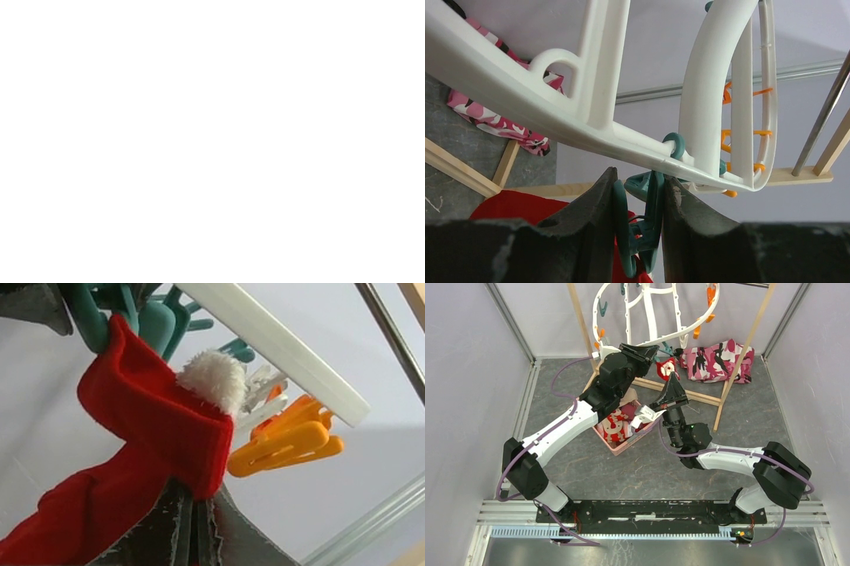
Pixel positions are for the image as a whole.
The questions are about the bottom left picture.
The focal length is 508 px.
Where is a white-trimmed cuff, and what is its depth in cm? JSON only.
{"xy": [213, 381], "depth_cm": 12.6}
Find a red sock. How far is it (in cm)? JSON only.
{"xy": [152, 432], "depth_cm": 12.6}
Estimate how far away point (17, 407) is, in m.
0.583
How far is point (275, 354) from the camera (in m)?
0.234
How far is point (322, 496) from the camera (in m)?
0.774
